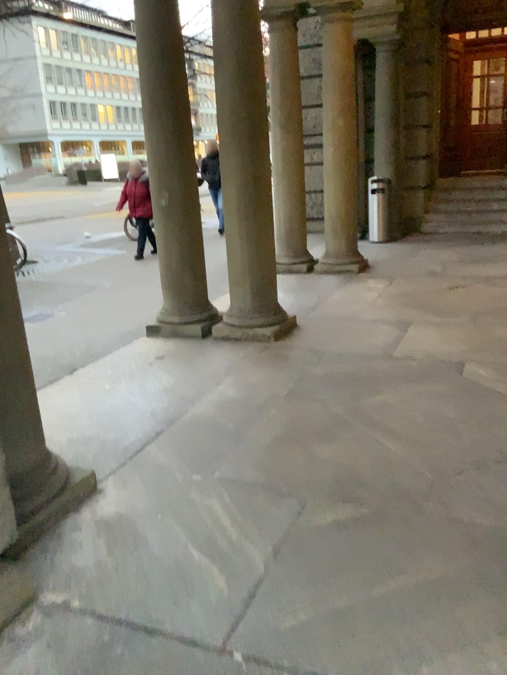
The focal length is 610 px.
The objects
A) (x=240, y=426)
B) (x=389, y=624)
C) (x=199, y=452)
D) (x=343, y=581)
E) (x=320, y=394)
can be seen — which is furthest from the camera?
(x=320, y=394)

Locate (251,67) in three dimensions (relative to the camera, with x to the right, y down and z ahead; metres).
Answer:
(-0.01, -2.05, 4.63)

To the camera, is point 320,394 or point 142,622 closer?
point 142,622

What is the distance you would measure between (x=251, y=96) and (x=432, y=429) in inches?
115

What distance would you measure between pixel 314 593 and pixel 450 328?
326 centimetres

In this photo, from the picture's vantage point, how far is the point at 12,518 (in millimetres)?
2244

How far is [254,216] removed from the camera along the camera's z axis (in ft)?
16.0

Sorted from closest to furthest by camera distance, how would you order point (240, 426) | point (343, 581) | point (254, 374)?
point (343, 581)
point (240, 426)
point (254, 374)

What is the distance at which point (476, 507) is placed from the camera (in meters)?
2.54

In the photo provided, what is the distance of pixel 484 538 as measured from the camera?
7.69ft

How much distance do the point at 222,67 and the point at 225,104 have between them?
269mm

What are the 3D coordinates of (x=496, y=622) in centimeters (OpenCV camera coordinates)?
(77, 90, 194)

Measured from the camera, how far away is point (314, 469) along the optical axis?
116 inches

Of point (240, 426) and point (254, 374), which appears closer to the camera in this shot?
point (240, 426)

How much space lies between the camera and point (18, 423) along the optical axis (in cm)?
260

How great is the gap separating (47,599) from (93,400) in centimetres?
193

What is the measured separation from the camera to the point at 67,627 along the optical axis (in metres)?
2.03

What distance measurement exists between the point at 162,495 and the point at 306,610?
3.20 ft

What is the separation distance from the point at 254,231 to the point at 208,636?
3.46 m

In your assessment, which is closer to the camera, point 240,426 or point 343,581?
point 343,581

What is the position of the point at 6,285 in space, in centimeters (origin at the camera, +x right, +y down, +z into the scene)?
(-99, -21, 246)

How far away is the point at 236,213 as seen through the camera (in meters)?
4.92

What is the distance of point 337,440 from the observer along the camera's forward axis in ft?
10.5
